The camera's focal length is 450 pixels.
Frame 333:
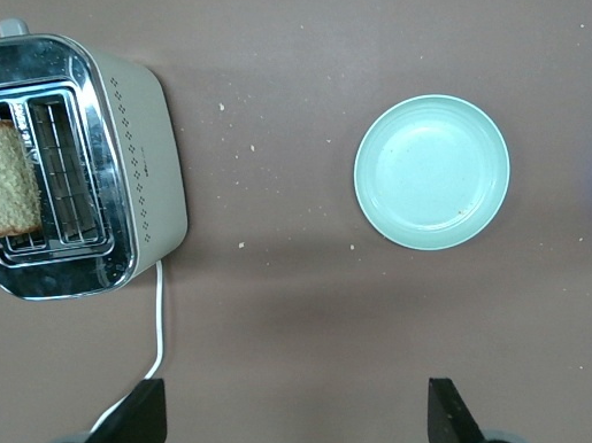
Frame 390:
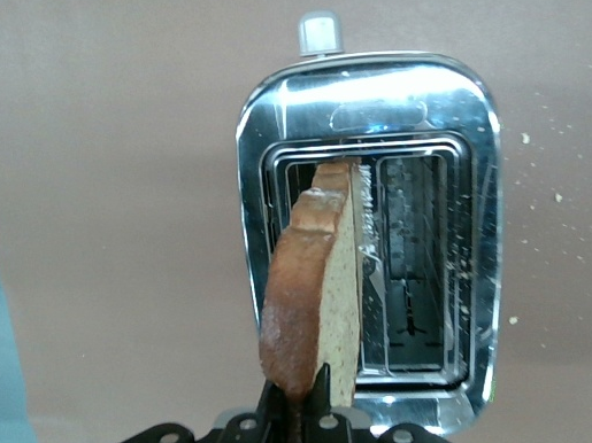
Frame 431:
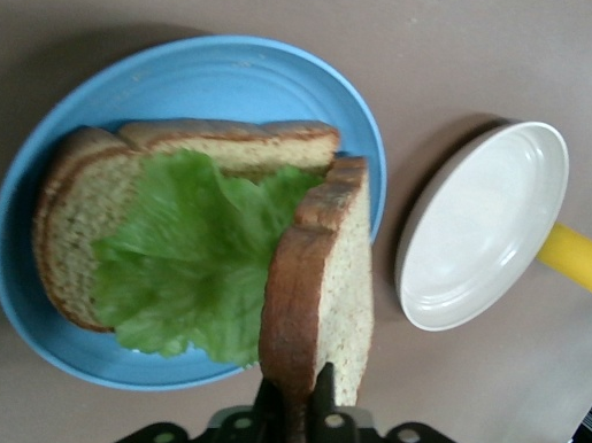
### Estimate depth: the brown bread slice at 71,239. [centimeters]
Around 20.1 cm.

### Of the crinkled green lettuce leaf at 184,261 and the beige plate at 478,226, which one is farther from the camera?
The beige plate.

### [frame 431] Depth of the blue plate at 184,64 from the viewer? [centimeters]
Around 19.5 cm.

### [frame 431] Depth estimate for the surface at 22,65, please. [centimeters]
Around 17.7 cm.

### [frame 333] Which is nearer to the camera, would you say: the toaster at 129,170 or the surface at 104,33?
The toaster at 129,170.

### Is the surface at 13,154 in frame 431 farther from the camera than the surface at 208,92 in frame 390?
Nope.

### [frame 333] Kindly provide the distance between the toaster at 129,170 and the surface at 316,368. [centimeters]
Around 38.1 cm.

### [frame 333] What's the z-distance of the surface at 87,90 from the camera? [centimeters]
Around 41.3 cm.

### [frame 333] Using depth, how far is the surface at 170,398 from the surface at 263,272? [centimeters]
Around 24.3 cm.

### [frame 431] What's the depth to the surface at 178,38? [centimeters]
Around 20.0 cm.

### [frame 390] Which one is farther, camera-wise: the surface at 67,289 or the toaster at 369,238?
The surface at 67,289.

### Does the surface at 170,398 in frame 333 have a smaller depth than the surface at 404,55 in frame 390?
Nope.

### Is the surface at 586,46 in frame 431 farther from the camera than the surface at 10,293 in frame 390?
Nope.

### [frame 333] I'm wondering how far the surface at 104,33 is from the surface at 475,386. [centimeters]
Around 69.5 cm.

